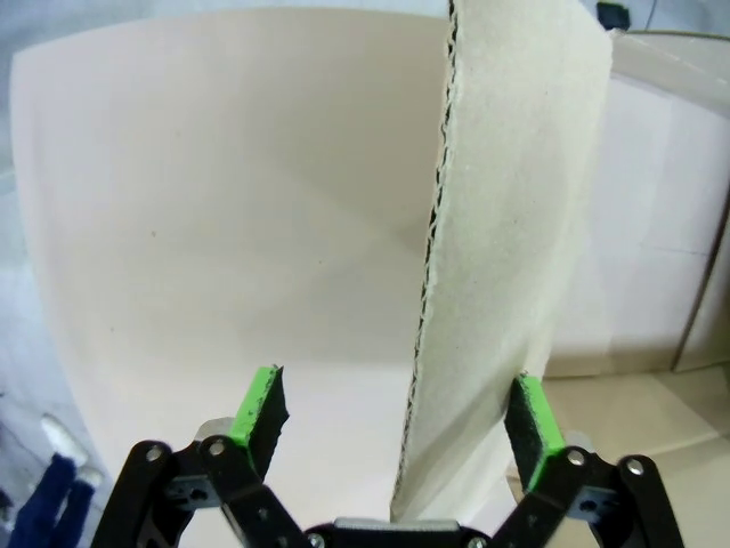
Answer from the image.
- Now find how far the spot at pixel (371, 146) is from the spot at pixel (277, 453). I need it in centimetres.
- Just about 28.2 cm.
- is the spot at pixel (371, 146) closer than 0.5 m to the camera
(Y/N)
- Y.
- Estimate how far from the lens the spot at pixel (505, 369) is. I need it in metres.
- Depth: 0.125 m.
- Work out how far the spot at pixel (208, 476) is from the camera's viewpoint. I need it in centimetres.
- Its depth is about 8.6 cm.
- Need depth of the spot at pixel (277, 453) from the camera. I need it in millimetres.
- The spot at pixel (277, 453) sits about 358 mm away.
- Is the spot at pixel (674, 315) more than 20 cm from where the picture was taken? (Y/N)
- Y.
